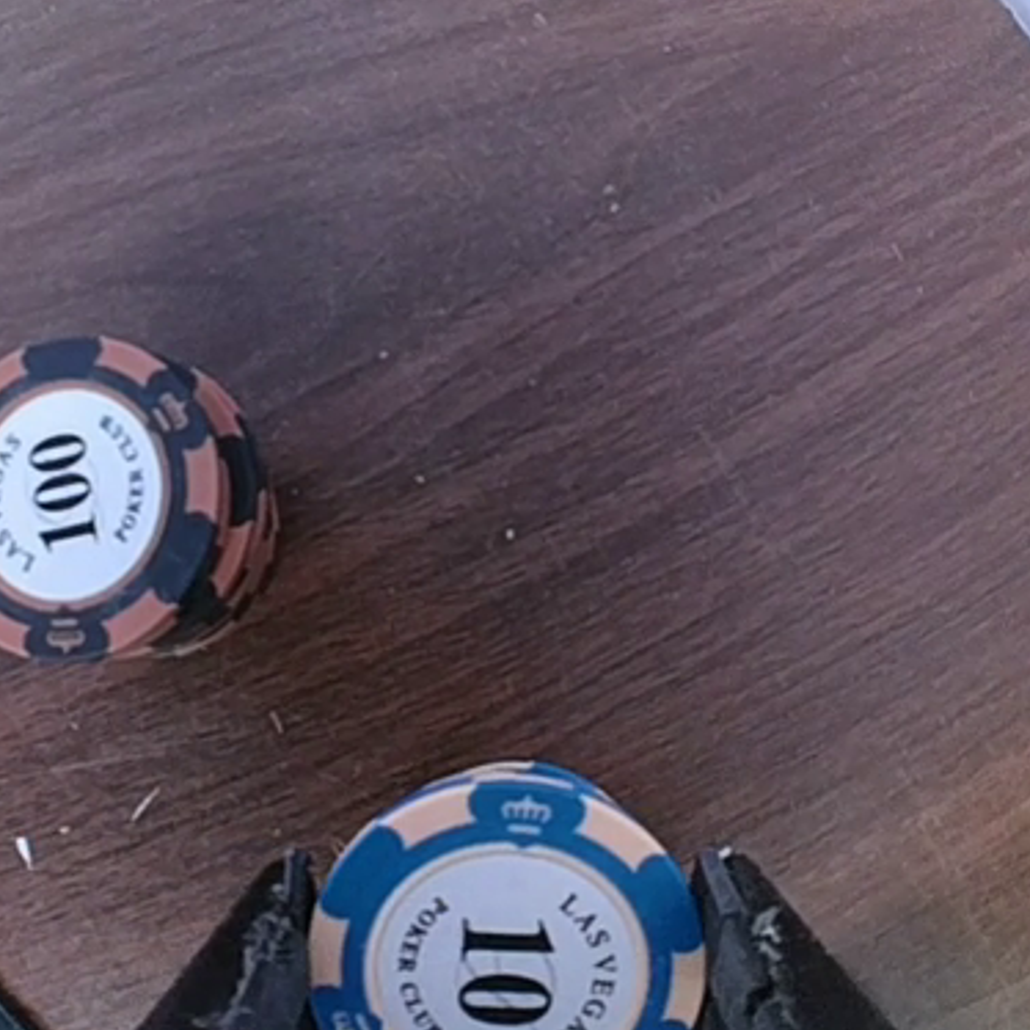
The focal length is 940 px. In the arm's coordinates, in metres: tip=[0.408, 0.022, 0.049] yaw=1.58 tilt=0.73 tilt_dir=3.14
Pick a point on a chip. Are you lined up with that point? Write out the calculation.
Chip: pixel (502, 921)
Spot straight below the gripper: (510, 904)
Gap right in the image ~ -0.001 m
Gap up in the image ~ 0.001 m
Image right, in the arm's axes = (cos(yaw), sin(yaw)) = (cos(1.58), sin(1.58)) = (-0.009, 1.000)
Image up, in the arm's axes = (-sin(yaw), cos(yaw)) = (-1.000, -0.009)
Move = gap right * image right + gap up * image up = -0.001 * (-0.009, 1.000) + 0.001 * (-1.000, -0.009) = (-0.001, -0.001) m
Target = tip + move = (0.408, 0.022) + (-0.001, -0.001) = (0.407, 0.021) m
Distance to move = sqrt((-0.001)**2 + (-0.001)**2) = 0.001 m
Lined up (within 0.02 m)? 0.001 < 0.02, so yes
